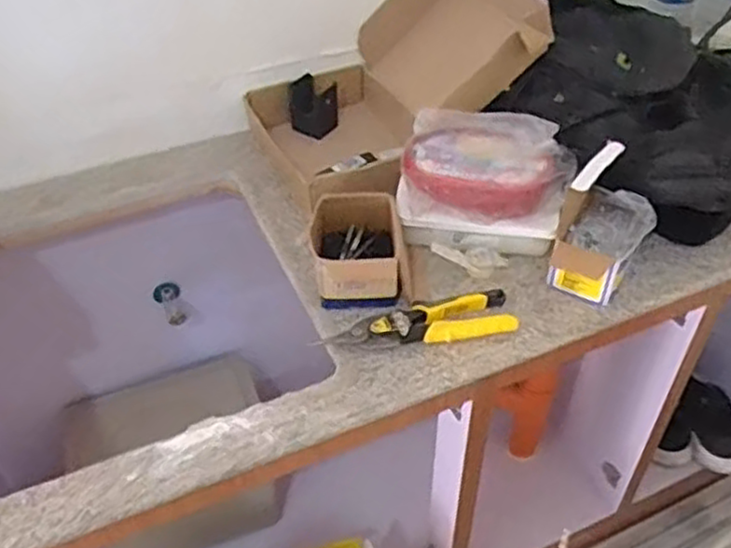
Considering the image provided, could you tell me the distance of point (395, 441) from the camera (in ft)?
4.784

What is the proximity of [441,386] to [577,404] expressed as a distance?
0.735 meters

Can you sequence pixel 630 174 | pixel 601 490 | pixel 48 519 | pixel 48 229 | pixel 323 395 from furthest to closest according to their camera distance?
pixel 601 490, pixel 48 229, pixel 630 174, pixel 323 395, pixel 48 519

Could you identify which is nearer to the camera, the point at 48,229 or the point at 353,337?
the point at 353,337

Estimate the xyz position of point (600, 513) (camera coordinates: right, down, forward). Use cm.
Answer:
(46.7, 47.5, 145.1)

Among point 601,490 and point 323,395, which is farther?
point 601,490

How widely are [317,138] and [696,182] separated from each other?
555mm

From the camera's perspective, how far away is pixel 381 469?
1.457 meters

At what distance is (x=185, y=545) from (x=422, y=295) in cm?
83.6

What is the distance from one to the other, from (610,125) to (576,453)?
0.788 m

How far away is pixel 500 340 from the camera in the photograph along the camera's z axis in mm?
848

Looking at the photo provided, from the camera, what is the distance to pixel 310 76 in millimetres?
1125

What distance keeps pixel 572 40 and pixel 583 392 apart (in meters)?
0.716

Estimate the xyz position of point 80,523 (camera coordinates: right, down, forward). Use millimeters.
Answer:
(-272, 238, 703)

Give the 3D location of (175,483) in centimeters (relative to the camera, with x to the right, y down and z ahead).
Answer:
(-18.9, 20.9, 73.4)

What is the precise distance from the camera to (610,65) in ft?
3.208

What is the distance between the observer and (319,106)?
112.1 cm

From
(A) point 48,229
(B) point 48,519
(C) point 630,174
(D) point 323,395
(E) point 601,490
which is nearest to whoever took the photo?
(B) point 48,519

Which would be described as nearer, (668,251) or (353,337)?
(353,337)

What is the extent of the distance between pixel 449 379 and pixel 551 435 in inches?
30.94

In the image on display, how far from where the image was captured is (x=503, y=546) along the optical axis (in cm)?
157.8

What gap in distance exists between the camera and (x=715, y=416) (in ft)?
5.034

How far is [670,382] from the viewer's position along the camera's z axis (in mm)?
1182
